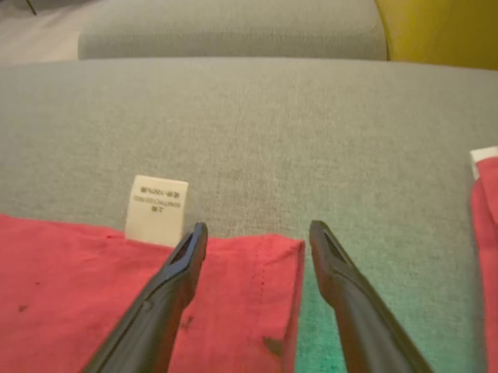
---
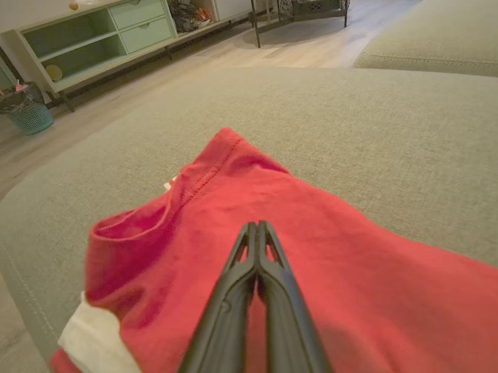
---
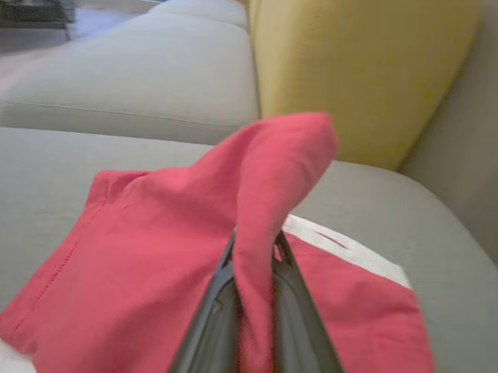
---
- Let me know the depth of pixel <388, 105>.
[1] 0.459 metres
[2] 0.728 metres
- [1]
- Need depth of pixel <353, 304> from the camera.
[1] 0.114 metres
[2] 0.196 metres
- [2]
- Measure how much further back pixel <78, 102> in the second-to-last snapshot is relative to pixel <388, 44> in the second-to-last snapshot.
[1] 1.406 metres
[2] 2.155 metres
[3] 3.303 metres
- [1]
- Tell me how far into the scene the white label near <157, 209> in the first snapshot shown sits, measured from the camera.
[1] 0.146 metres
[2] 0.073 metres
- [1]
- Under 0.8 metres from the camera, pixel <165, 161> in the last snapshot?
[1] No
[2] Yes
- [2]
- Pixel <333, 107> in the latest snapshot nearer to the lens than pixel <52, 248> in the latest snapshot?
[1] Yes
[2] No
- [2]
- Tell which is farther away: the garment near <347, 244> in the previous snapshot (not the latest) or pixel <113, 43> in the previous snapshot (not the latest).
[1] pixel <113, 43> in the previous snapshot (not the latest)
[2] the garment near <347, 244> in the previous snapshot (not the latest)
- [1]
